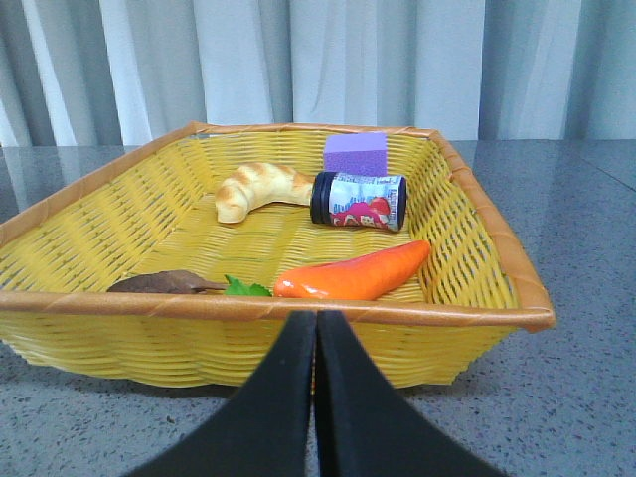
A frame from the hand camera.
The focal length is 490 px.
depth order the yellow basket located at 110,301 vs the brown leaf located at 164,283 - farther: the brown leaf
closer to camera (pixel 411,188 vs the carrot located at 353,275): the carrot located at 353,275
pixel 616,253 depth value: 40.1 centimetres
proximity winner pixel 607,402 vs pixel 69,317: pixel 69,317
